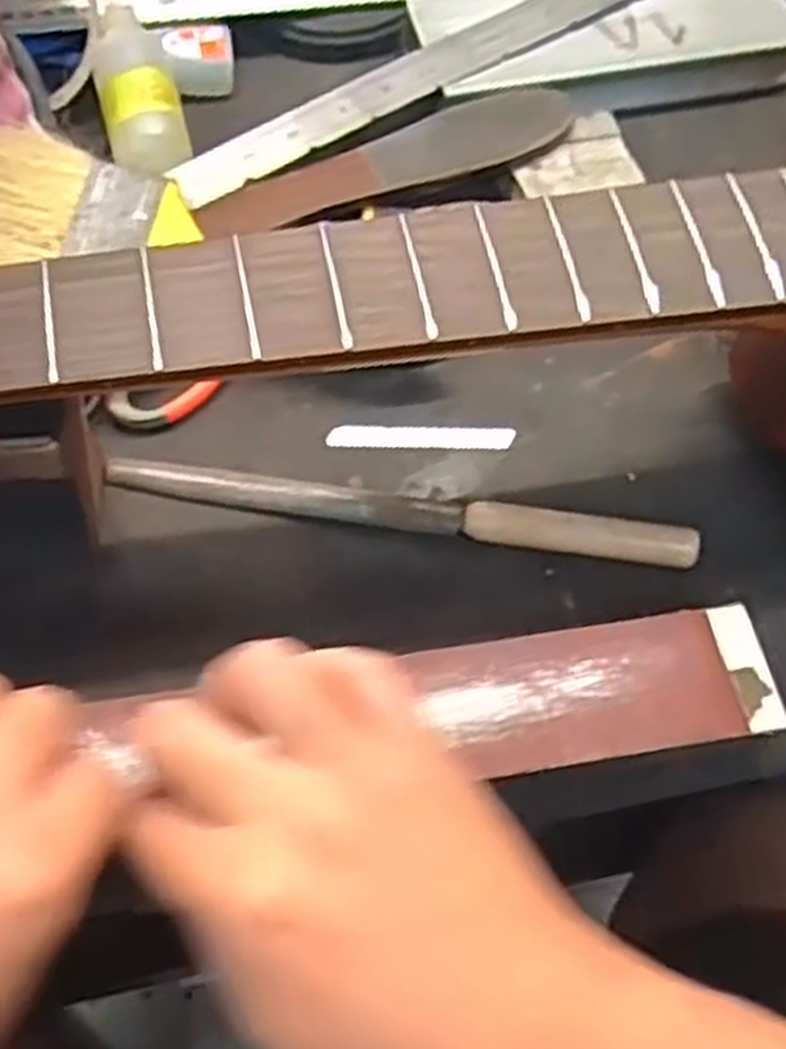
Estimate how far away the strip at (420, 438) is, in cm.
42.7
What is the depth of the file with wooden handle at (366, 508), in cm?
40.8
